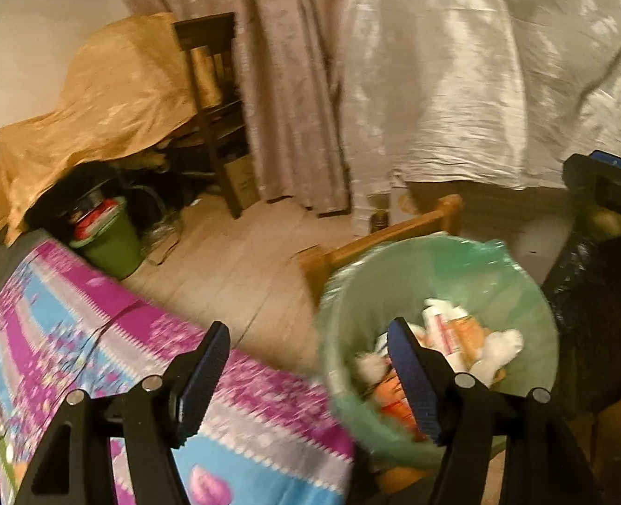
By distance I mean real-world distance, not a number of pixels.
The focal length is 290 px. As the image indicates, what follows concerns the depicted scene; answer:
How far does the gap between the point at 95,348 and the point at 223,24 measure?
1172 mm

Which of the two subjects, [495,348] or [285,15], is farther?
[285,15]

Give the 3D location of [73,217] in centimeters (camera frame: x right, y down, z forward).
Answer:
(-105.4, -16.0, 93.9)

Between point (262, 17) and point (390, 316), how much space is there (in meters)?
1.106

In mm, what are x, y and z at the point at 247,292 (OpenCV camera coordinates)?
(-233, 148, 1032)

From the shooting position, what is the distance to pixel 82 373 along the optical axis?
10.71 inches

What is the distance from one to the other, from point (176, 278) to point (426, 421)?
122.6 centimetres

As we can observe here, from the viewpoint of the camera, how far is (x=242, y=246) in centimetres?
122.4

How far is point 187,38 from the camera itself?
755 millimetres

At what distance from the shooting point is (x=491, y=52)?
0.271 m

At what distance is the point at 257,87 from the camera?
1.037m

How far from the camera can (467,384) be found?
0.069 metres

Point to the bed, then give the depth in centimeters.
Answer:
(75, 321), 34.0 centimeters

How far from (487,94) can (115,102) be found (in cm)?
146.9

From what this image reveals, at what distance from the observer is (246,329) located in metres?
0.915

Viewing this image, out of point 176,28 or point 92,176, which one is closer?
point 176,28

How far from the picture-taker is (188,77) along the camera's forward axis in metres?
0.892
